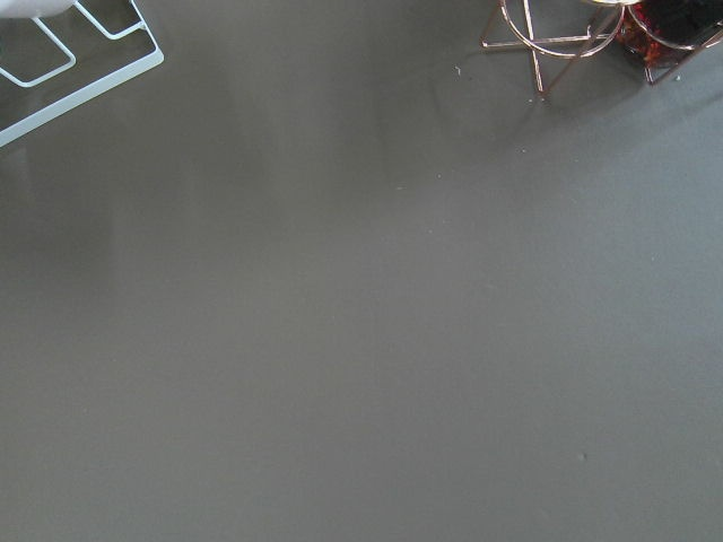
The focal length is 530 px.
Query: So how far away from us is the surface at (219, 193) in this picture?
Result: About 39.1 cm.
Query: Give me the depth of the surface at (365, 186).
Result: About 39.7 cm.
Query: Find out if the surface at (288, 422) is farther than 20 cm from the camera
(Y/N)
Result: Y.
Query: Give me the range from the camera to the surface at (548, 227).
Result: About 39.9 cm.
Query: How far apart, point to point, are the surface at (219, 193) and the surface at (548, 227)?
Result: About 24.9 cm.
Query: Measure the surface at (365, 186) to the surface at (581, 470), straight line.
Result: About 25.9 cm.
